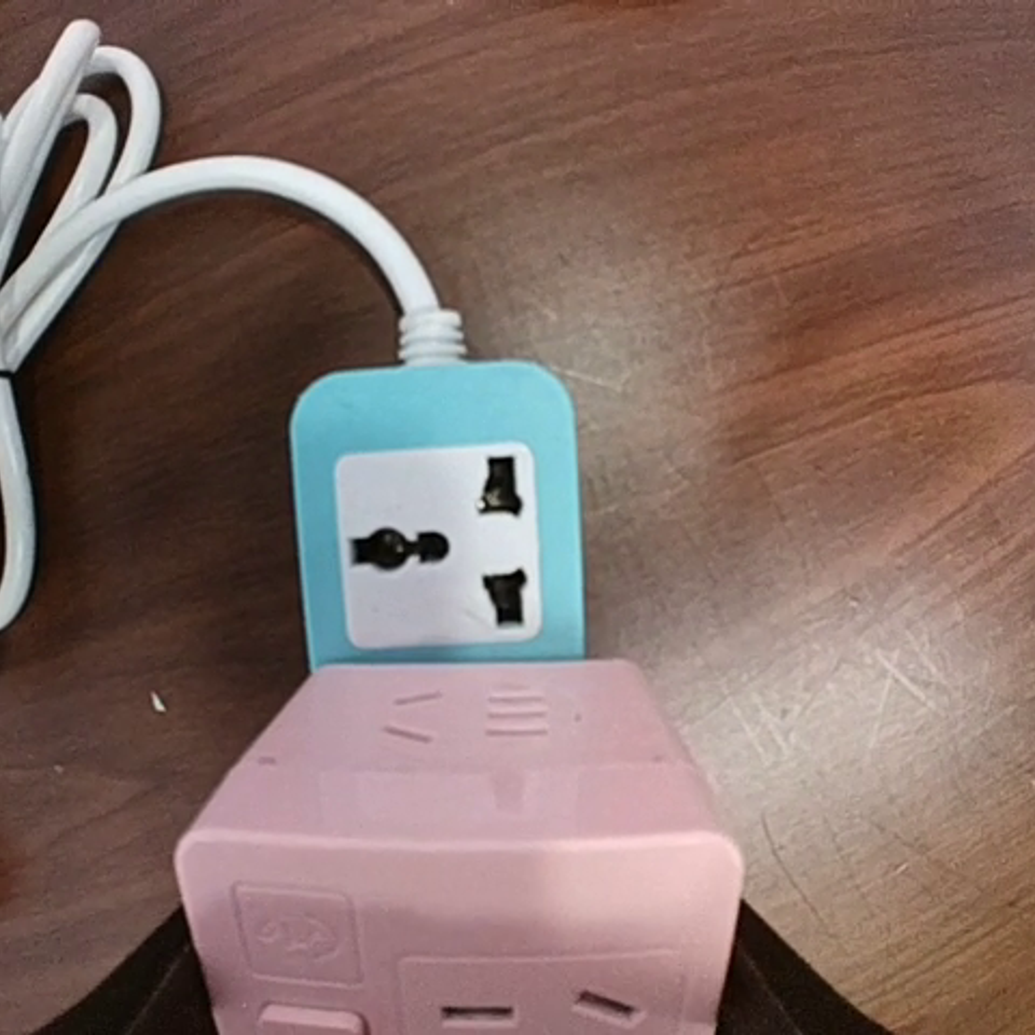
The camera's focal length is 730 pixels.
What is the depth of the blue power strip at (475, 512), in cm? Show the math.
Actual size ≈ 4.8 cm
Edge pixels: (299, 520), (579, 508)
Size in the image = √((579 - 299)² + (520 - 508)²) = 280 px
Depth = focal length · actual size / size in the image = 730 · 4.8 / 280 = 12.5 cm
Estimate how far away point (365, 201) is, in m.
0.15
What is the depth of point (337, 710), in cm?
10.1
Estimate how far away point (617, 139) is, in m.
0.14
